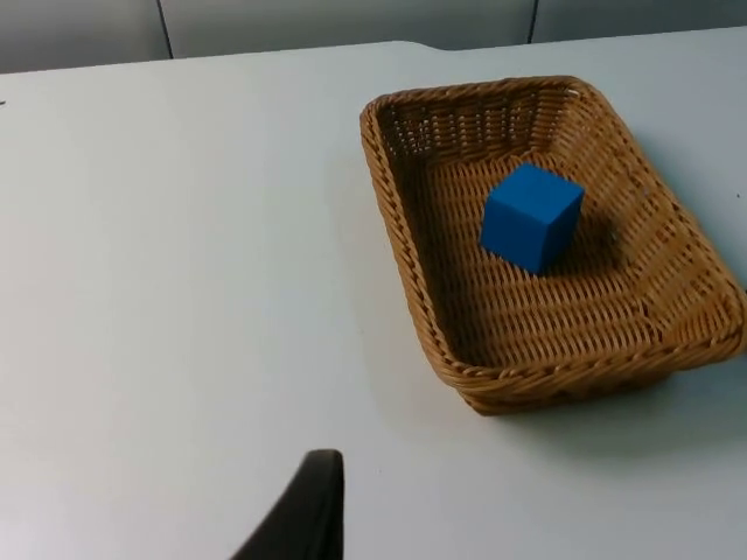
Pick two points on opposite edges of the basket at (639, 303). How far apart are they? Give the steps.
Real span ≈ 19.9 cm
Edge pixels: (401, 274), (671, 194)
Apparent span = √((671 − 401)² + (274 − 194)²) = 282 px
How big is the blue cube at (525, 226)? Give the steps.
Real span ≈ 7.1 cm
Edge pixels: (509, 261), (551, 173)
Apparent span = √((551 − 509)² + (261 − 173)²) = 98 px
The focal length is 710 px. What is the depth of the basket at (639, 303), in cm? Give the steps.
Distance from the camera = focal length × real span / apparent span = 710 × 19.9 / 282 = 50.1 cm
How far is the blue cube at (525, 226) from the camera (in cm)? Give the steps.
Distance from the camera = focal length × real span / apparent span = 710 × 7.1 / 98 = 51.4 cm
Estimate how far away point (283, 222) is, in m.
0.589
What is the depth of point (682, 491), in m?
0.427
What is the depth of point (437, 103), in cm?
59.6
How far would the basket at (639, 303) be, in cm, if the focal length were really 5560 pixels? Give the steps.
Distance from the camera = focal length × real span / apparent span = 5560 × 19.9 / 282 = 392.4 cm
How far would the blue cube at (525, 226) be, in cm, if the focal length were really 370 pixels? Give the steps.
Distance from the camera = focal length × real span / apparent span = 370 × 7.1 / 98 = 26.8 cm
